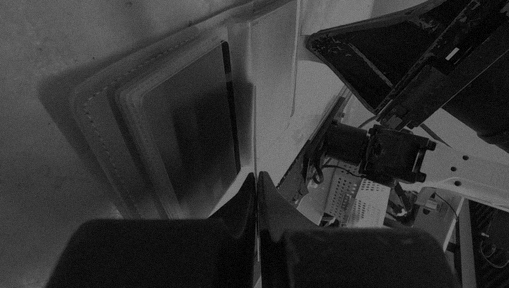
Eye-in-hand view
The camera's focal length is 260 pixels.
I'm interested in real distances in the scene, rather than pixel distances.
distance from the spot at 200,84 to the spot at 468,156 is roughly 39 cm
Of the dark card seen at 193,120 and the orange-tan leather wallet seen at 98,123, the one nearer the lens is the orange-tan leather wallet.
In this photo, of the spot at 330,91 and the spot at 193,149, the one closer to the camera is the spot at 193,149.
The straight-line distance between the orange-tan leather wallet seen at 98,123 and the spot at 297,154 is 29 cm.
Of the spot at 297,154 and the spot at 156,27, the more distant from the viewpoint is the spot at 297,154.
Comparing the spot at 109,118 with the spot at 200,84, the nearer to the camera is the spot at 109,118.
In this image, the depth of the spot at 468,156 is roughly 35 cm.
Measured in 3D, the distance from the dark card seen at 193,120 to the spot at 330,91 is 33 cm.
